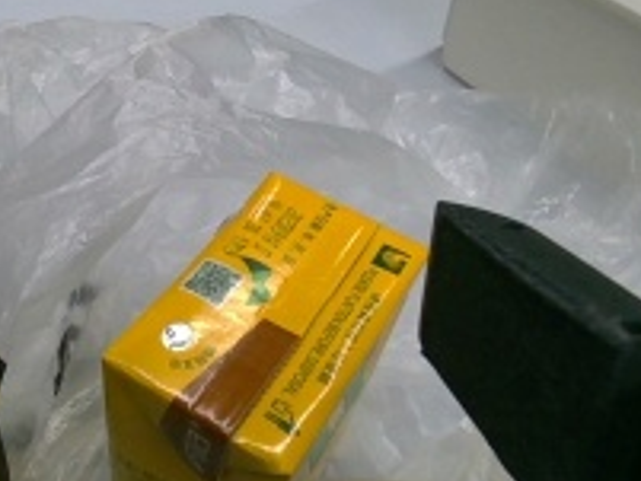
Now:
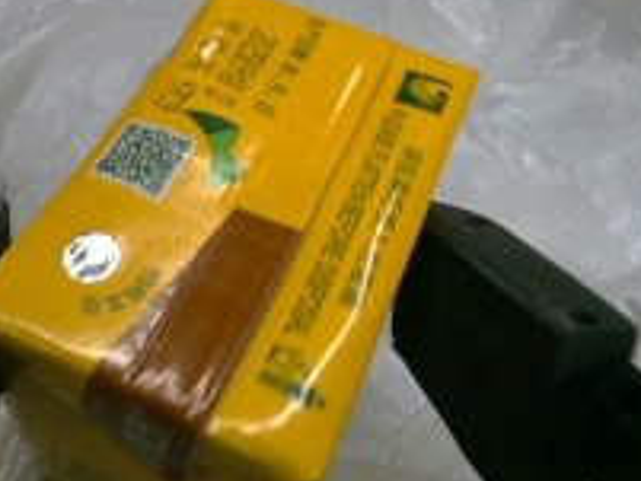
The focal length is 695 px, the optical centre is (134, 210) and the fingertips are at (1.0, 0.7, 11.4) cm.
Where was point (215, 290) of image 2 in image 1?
[246, 364]
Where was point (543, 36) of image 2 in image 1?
[528, 193]
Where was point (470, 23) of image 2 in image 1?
[466, 180]
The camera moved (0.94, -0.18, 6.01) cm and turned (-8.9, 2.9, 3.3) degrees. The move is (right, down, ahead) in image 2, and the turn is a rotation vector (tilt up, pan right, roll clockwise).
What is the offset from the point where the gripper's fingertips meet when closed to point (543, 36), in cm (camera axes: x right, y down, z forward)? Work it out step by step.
Same point in image 1: (528, 193)
Lens distortion: small
Without the rotation = (528, 193) rotated by (8.9, -2.9, -3.3) degrees = (485, 64)
Parallax in x = 485 - 543 = -58 px
Pixels from centre = 485 - 134 = 351 px
Depth = (focal length * move right - pixels from centre * move ahead) / parallax = (695 * 0.94 - 351 * 6.01) / (-58) = (653.3 - 2109.51) / (-58) = -1456.21 / (-58) = 25.1 cm
Right of the camera: about 14.9 cm
Down from the camera: about -6.4 cm
From the fingertips = (right, down, depth) - fingertips = (14.9, -6.4, 25.1) - (1.0, 0.7, 11.4) = (13.9, -7.1, 13.7) cm
Is that point where the fingertips would close? no
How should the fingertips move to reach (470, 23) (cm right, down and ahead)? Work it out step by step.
Same point in image 1: (466, 180)
Lens distortion: small
Without the rotation = (466, 180) rotated by (8.9, -2.9, -3.3) degrees = (425, 54)
Parallax in x = 425 - 470 = -45 px
Pixels from centre = 425 - 134 = 291 px
Depth = (focal length * move right - pixels from centre * move ahead) / parallax = (695 * 0.94 - 291 * 6.01) / (-45) = (653.3 - 1748.91) / (-45) = -1095.61 / (-45) = 24.3 cm
Right of the camera = (x - centre x) * depth / focal length = (470 - 134) * 24.3 / 695 = 11.7 cm
Down from the camera = (y - centre y) * depth / focal length = (23 - 210) * 24.3 / 695 = -6.5 cm
From the fingertips = (right, down, depth) - fingertips = (11.7, -6.5, 24.3) - (1.0, 0.7, 11.4) = (10.7, -7.2, 12.9) cm
Is that point where the fingertips would close? no
